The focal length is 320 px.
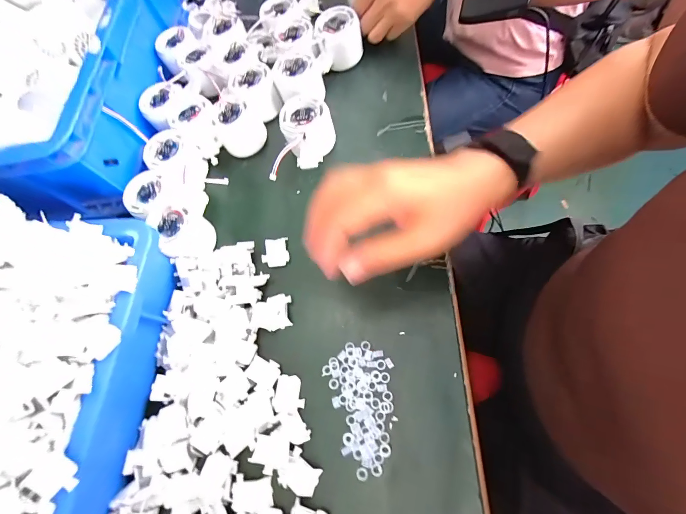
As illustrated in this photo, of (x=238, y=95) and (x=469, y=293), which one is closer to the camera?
(x=238, y=95)

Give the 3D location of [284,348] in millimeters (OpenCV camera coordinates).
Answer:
(-57, 90, 313)

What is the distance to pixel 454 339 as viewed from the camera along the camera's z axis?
29.0 cm

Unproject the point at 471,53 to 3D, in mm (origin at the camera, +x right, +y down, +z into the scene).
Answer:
(251, -396, 622)

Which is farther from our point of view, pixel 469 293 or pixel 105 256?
pixel 469 293

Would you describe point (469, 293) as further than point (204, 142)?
Yes

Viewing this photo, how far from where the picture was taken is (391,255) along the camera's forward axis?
23.0 cm

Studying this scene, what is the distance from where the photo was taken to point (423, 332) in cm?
30.1

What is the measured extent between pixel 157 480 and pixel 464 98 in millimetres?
739

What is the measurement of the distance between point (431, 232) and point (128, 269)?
25.2 centimetres

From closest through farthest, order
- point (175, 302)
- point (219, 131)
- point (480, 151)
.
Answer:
point (480, 151) → point (175, 302) → point (219, 131)

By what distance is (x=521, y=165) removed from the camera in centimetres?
23.6

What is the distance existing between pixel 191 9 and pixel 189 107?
0.302 meters

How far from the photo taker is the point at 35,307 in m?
0.256

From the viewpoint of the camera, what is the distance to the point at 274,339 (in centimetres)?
32.0

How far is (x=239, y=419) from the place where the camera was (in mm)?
287

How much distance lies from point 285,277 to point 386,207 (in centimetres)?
16.2

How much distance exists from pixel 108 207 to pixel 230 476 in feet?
1.151

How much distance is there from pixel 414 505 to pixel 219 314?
0.235 meters

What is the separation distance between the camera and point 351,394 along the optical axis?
284 millimetres

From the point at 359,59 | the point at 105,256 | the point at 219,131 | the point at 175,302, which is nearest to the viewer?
the point at 105,256

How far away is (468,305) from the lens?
1.642ft

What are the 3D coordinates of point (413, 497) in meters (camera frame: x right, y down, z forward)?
(0.056, 0.192, 0.256)
